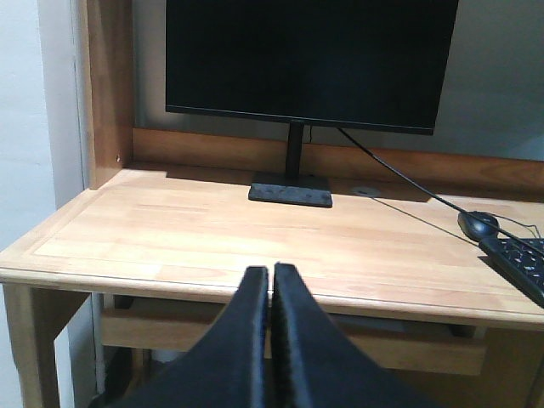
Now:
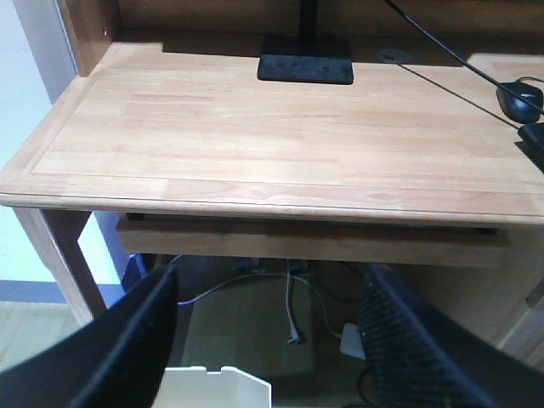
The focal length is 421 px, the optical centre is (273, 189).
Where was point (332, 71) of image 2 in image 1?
[314, 197]
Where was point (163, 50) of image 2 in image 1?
[167, 176]
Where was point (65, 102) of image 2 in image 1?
[74, 205]
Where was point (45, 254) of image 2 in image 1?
[21, 345]
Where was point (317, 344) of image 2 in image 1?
out of view
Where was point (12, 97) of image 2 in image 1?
[22, 205]
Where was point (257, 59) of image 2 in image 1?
[249, 187]
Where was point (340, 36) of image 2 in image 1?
[320, 176]
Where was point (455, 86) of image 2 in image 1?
[421, 214]
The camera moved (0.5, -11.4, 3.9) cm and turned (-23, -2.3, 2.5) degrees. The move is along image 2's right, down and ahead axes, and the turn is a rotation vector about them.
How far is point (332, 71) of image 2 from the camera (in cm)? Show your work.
Match in image 1: (314, 197)
Lens distortion: small
With the camera's turn undone = (314, 197) rotated by (23, 2.3, -2.5) degrees = (332, 17)
Parallax in y = 17 - 71 = -54 px
Pixels from centre = 17 - 189 = -172 px
Depth = (focal length * move down - pixels from centre * move ahead) / parallax = (421 * (-11.4) - (-172) * 3.9) / (-54) = (-4799.4 - (-670.8)) / (-54) = -4128.6 / (-54) = 76.5 cm
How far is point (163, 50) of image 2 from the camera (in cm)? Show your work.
Match in image 1: (167, 176)
Lens distortion: small
With the camera's turn undone = (167, 176) rotated by (23, 2.3, -2.5) degrees = (171, 1)
Parallax in y = 1 - 50 = -49 px
Pixels from centre = 1 - 189 = -188 px
Depth = (focal length * move down - pixels from centre * move ahead) / parallax = (421 * (-11.4) - (-188) * 3.9) / (-49) = (-4799.4 - (-733.2)) / (-49) = -4066.2 / (-49) = 83.0 cm
